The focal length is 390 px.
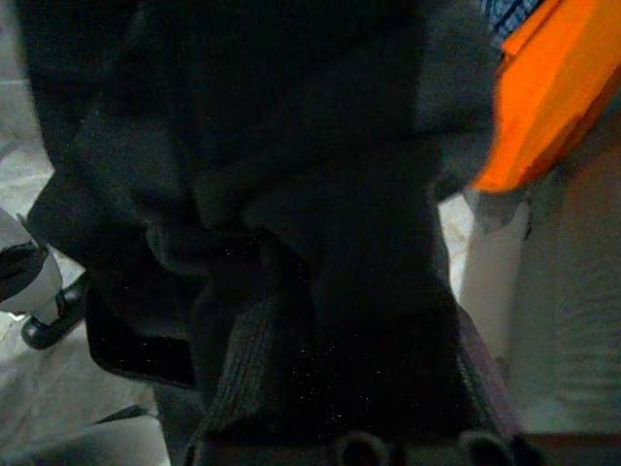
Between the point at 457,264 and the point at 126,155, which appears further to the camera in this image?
the point at 457,264

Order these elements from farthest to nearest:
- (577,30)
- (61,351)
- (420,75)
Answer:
(61,351) > (577,30) > (420,75)

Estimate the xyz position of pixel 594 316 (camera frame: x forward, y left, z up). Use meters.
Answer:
(0.548, -0.396, -0.125)

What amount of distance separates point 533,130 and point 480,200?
0.27m

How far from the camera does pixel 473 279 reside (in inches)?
33.78

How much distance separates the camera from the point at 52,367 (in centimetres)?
67.4

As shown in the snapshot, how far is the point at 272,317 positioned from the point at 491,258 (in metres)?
0.92

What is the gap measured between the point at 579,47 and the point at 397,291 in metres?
0.66

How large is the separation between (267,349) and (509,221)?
3.248ft

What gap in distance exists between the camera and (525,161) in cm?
79.6

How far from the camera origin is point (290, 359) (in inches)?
2.41

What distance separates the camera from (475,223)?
913mm

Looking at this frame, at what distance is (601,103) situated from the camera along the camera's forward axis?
74.1cm

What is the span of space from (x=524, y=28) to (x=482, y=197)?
47.7 cm

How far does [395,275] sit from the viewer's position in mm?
62

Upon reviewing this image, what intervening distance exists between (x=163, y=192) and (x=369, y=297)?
63 millimetres

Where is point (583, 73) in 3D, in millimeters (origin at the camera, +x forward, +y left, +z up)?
(616, -428, 240)

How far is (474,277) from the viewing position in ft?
2.82

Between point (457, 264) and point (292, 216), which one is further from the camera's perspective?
point (457, 264)

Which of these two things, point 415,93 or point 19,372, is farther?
point 19,372

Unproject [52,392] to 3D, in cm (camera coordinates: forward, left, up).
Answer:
(66.0, 43.1, -27.8)

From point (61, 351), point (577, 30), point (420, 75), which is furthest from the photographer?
point (61, 351)

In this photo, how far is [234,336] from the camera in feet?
0.22
